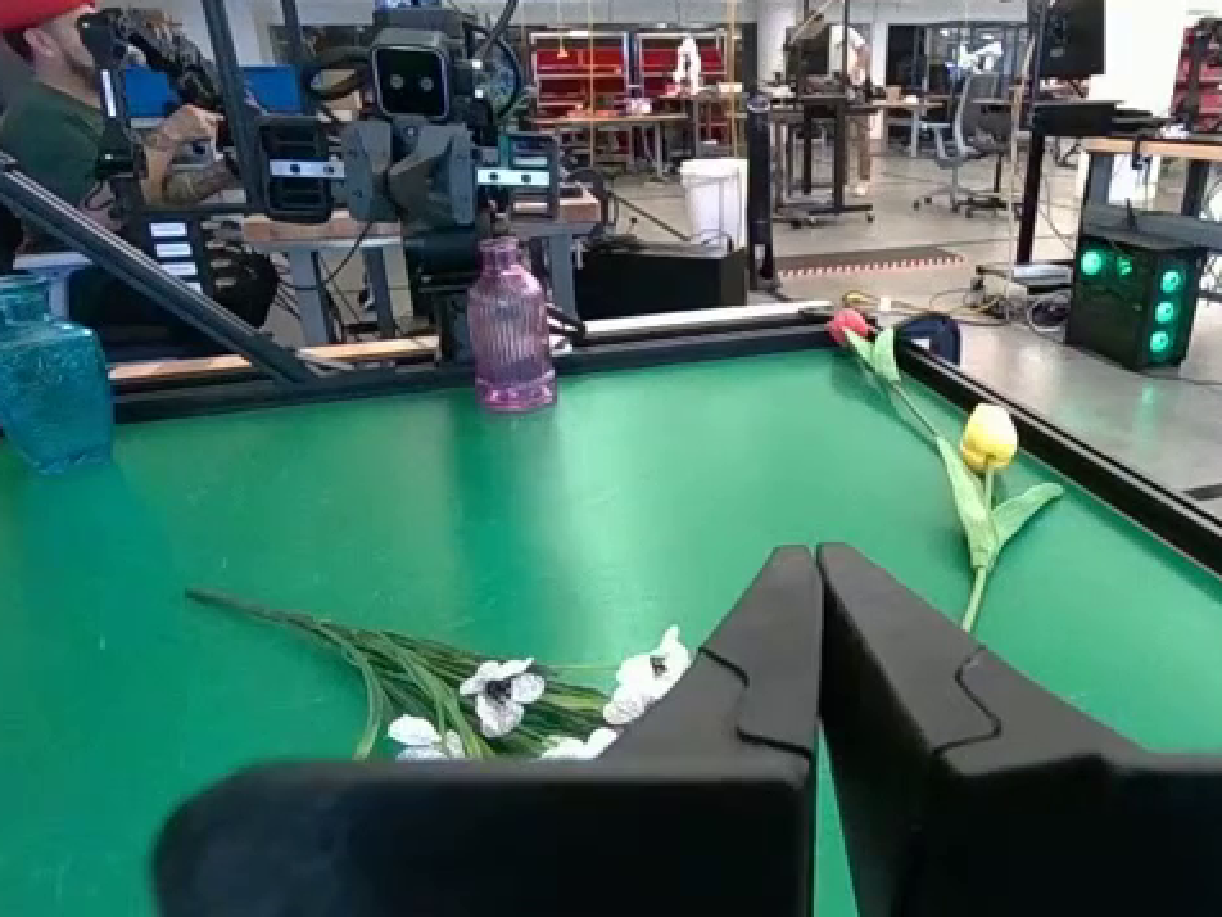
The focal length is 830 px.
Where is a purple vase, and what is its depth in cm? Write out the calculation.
Position in the image: (507, 291)
Endpoints: (471, 328), (545, 320)
Span in pixels = sqrt((545 - 471)^2 + (328 - 320)^2) = 74 px
Real span ≈ 5.5 cm
Depth = focal length * real span / span in pixels = 830 * 5.5 / 74 = 61.7 cm
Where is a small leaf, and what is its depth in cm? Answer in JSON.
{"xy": [963, 484], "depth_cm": 47.1}
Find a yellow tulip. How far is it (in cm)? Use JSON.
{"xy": [992, 432], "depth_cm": 51.2}
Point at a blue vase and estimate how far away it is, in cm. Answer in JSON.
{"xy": [34, 355], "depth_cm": 52.6}
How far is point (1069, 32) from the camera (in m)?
3.673
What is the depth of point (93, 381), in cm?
55.5
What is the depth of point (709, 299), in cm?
272.7
